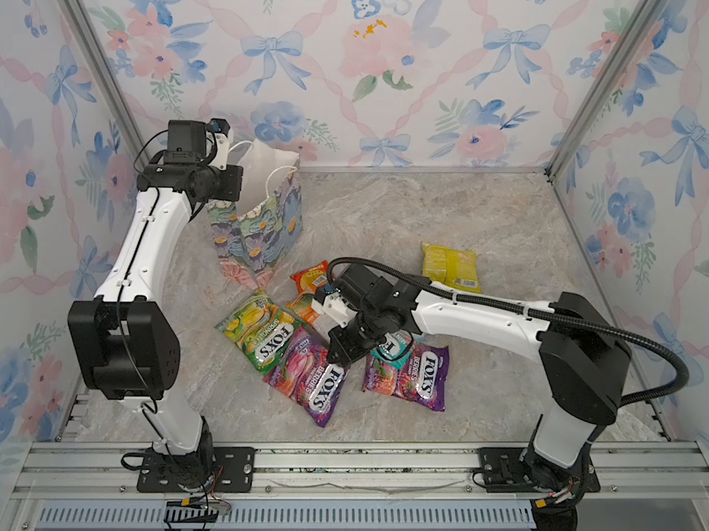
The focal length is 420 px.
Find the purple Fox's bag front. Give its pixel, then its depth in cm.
(423, 377), 83.2 cm
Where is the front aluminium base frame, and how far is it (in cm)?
(298, 485), 74.6 cm
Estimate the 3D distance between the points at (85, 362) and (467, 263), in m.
0.80
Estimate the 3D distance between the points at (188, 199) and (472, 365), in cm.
66.3
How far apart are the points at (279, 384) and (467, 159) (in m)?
0.83
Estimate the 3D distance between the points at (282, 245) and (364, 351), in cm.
32.7
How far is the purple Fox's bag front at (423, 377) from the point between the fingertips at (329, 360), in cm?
18.9
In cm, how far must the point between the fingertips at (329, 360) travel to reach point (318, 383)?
4.6
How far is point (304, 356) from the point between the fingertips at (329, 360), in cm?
5.0
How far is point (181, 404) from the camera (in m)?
0.60
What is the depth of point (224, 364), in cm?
87.9
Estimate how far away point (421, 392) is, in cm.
81.8
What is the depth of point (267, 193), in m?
0.81
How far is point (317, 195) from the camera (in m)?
1.18
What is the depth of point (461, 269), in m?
0.98
